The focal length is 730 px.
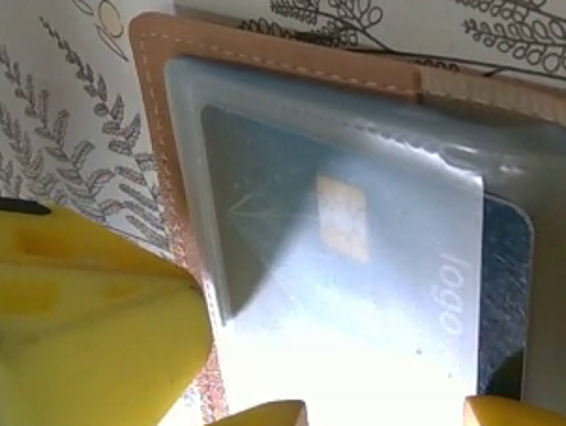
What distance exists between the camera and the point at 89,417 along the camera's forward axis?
11.4cm

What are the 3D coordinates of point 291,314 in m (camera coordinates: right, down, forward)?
(0.002, 0.015, 0.114)

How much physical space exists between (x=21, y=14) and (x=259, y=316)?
0.093 meters

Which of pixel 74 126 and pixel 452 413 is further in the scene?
pixel 74 126

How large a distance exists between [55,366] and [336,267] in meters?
0.042

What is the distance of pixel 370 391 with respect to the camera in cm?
10.7

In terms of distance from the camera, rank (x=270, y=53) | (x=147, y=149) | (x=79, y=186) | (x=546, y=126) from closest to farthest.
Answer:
(x=546, y=126), (x=270, y=53), (x=147, y=149), (x=79, y=186)

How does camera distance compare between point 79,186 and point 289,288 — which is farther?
point 79,186

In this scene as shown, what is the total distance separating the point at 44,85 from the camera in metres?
0.173

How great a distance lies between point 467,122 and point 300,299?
4.1 centimetres

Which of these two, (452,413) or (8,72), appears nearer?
(452,413)

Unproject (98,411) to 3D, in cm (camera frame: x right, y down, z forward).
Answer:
(-2.7, 2.9, 11.6)

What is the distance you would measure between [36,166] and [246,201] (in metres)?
0.106

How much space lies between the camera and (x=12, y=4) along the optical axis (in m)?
0.167

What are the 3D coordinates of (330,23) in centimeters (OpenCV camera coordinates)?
(0.7, -2.6, 9.9)

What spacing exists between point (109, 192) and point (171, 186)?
0.125ft

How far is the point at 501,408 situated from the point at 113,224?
0.381ft

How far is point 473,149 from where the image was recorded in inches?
2.96

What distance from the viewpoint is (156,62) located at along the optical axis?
12.8 centimetres

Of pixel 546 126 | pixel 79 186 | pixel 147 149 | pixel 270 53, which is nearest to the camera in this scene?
pixel 546 126

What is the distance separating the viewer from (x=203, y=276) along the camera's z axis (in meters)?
0.137

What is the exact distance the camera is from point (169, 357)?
12.6 centimetres

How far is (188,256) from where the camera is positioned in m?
0.147
